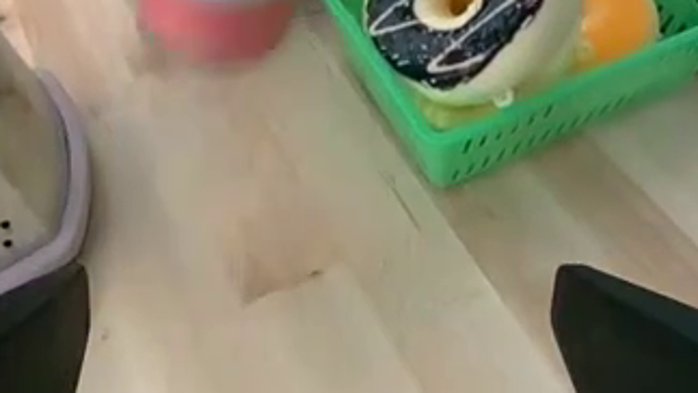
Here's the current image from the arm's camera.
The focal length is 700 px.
Query: Distance, the spot at pixel <202, 283> to the spot at pixel <135, 68>? Measure in centimeters. A rough figure will do.
Result: 13
Query: From where this photo was taken, how far away is the spot at pixel <202, 283>? Measure in centimeters. A rough figure will do.
Result: 28
Query: checking depth order, the spot at pixel <135, 68> or the spot at pixel <528, 70> nearer the camera?
Result: spot at pixel <528, 70>
Query: Between the spot at pixel <98, 143> and the spot at pixel <591, 344>, which is at greater depth?
Result: spot at pixel <98, 143>
